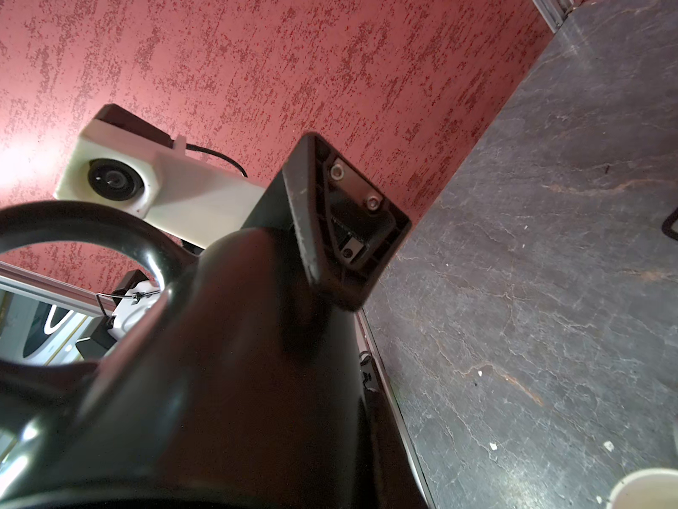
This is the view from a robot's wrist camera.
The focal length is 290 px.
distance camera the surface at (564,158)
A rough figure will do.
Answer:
16 inches
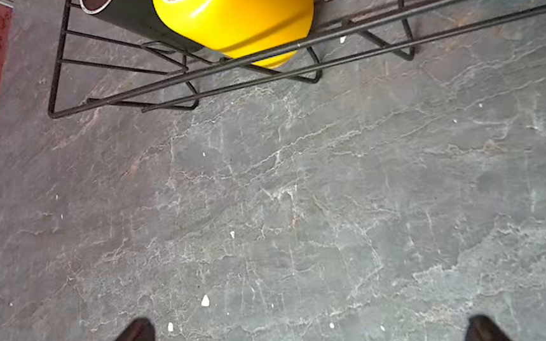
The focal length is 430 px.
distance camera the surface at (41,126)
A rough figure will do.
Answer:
25 inches
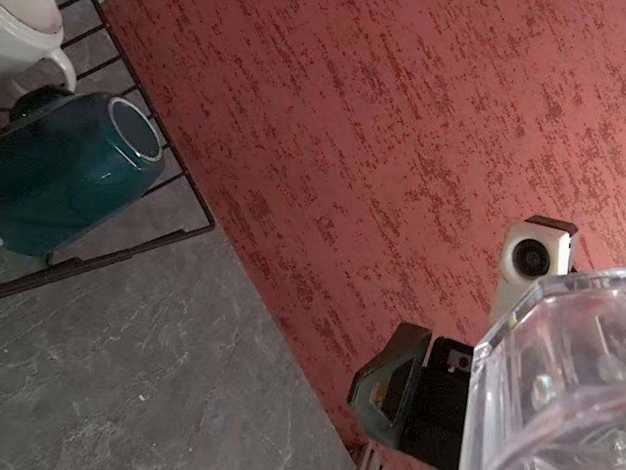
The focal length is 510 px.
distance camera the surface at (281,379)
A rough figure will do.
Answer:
28 inches
